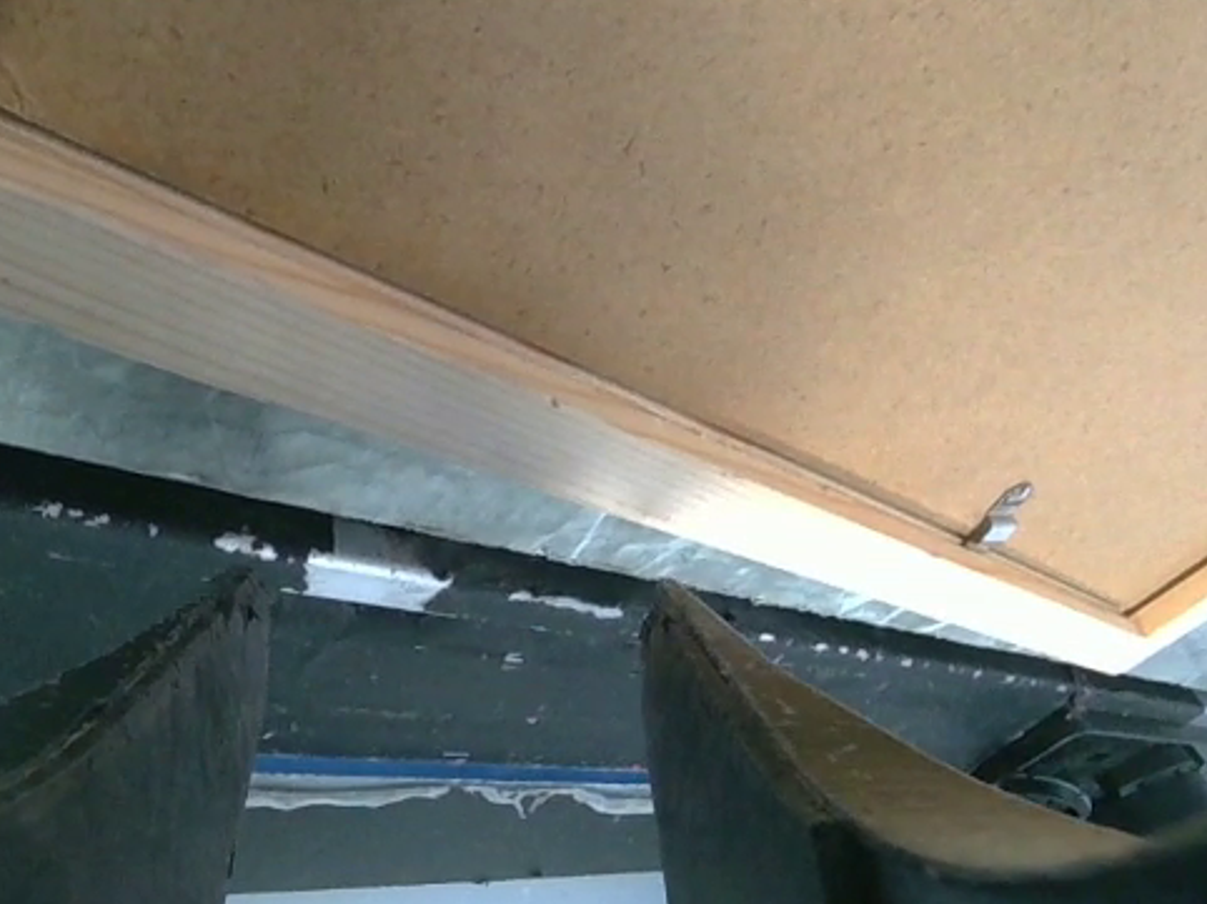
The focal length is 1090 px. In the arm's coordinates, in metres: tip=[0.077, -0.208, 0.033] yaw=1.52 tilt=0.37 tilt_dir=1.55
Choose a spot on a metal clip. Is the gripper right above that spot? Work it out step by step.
Metal clip: at (990, 534)
Spot straight below the gripper: (403, 450)
Gap right in the picture ≈ 0.132 m
Gap up in the picture ≈ -0.079 m
Picture right, in the arm's axes = (cos(yaw), sin(yaw)) = (cos(1.52), sin(1.52)) = (0.051, 0.999)
Picture up, in the arm's axes = (-sin(yaw), cos(yaw)) = (-0.999, 0.051)
Move = gap right × picture right + gap up × picture up = 0.132 × (0.051, 0.999) + (-0.079) × (-0.999, 0.051) = (0.086, 0.128) m
Goal = tip + move = (0.077, -0.208) + (0.086, 0.128) = (0.163, -0.080) m
Length of the move = √(0.086² + 0.128²) = 0.154 m
Lined up (within 0.02 m)? 0.154 ≥ 0.02, so no
